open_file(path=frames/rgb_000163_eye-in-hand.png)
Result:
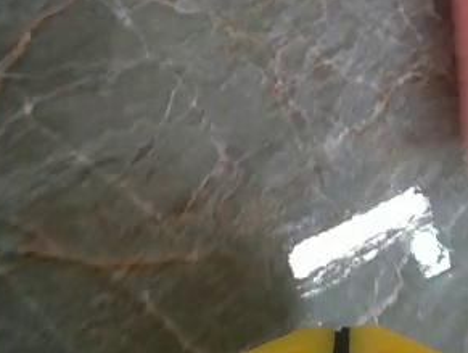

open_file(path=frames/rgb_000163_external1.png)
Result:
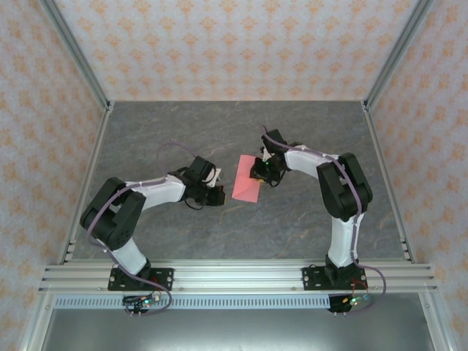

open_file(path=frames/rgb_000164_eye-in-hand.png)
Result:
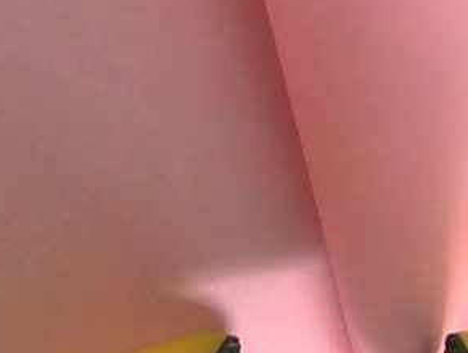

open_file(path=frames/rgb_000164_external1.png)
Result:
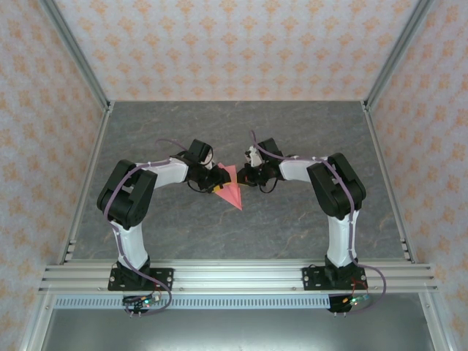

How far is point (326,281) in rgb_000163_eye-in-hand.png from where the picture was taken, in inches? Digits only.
4.0
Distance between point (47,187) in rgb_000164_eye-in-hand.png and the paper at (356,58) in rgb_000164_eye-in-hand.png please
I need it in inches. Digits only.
1.6
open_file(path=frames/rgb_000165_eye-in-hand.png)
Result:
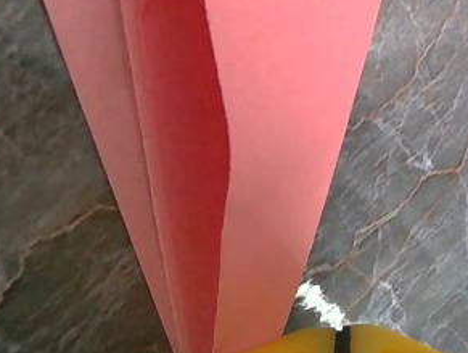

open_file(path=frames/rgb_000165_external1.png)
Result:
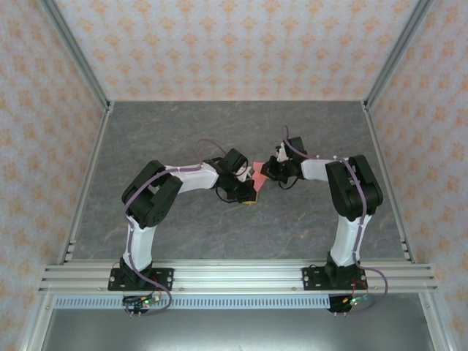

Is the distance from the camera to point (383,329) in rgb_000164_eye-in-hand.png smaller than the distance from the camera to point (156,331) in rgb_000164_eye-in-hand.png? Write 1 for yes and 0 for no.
0
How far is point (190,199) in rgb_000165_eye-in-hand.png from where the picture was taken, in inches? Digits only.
3.0
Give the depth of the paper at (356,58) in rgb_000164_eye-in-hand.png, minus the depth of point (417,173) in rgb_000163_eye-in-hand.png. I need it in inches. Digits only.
-0.9
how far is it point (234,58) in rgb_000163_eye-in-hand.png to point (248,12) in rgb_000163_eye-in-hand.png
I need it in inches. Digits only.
0.3
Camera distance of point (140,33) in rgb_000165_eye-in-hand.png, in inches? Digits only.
2.5
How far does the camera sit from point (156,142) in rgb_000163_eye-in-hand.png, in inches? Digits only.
3.5
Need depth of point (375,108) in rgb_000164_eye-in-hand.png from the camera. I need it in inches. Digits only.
3.4
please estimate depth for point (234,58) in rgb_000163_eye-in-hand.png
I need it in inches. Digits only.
3.5
